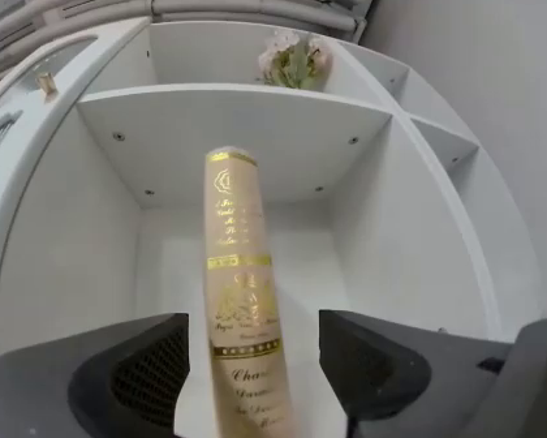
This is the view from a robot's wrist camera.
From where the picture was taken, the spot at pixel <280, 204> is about 17 in away.
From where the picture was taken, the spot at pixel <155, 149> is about 9 in away.
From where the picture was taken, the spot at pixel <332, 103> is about 8 in away.
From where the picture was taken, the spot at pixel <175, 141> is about 9 in away.
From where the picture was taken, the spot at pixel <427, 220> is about 8 in away.
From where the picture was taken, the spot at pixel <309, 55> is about 13 in away.
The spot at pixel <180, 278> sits 12 in from the camera.
